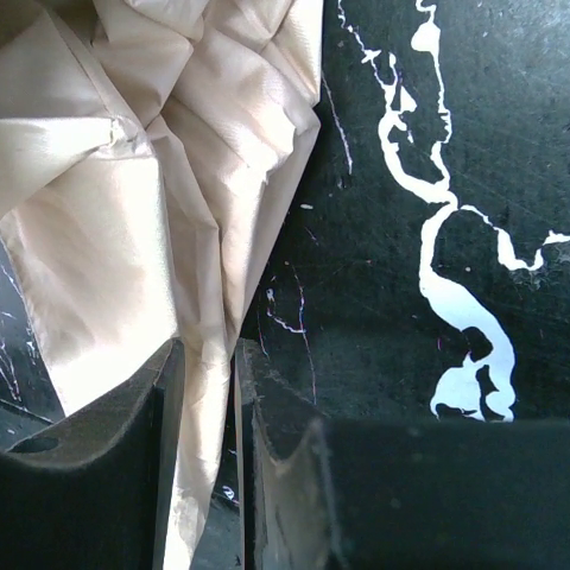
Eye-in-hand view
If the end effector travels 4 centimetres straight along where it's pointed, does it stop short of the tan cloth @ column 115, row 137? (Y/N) N
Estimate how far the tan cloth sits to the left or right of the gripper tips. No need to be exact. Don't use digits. Two centimetres to the left
